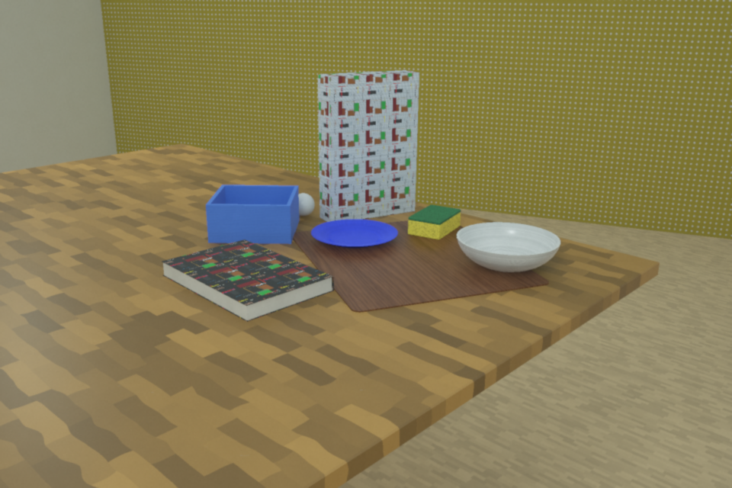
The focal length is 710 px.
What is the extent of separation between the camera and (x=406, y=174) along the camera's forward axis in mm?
1559

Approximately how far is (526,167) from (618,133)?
1.825ft

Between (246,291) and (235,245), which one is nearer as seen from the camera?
(246,291)

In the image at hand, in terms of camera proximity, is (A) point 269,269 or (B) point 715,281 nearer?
(A) point 269,269

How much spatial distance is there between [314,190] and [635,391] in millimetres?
1411

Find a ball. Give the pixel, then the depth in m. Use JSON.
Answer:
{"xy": [306, 204], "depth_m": 1.531}

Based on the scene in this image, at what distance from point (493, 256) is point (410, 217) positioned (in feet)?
0.889

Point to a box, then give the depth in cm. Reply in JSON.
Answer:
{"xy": [367, 143], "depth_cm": 149.0}

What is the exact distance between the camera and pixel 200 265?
1196 mm

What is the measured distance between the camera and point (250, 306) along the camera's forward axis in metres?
1.054

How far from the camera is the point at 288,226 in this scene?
54.05 inches

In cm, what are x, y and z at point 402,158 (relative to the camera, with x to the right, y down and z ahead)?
(7.8, -18.4, 154.2)

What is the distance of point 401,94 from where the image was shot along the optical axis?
1.493 m

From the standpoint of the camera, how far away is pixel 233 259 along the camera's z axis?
1.224m

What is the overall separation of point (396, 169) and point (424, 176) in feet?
9.998

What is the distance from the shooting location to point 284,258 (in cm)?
123.3

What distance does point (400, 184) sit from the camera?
61.41 inches

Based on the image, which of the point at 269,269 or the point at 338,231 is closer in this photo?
the point at 269,269

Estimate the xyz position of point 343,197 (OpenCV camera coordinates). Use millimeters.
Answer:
(-47, -99, 1499)
